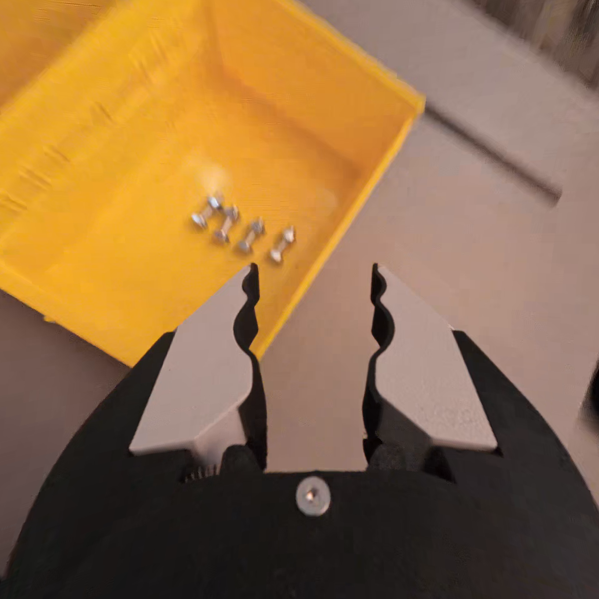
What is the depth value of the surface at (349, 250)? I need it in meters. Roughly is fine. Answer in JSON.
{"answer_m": 0.31}

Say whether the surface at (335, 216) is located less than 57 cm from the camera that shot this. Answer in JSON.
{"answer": true}

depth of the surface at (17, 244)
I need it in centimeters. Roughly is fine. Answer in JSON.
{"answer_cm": 24}

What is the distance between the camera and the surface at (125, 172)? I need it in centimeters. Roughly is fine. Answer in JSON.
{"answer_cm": 29}

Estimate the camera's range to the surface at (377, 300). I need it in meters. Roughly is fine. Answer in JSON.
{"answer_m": 0.10}

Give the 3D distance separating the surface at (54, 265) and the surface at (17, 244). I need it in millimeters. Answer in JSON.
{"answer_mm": 40}

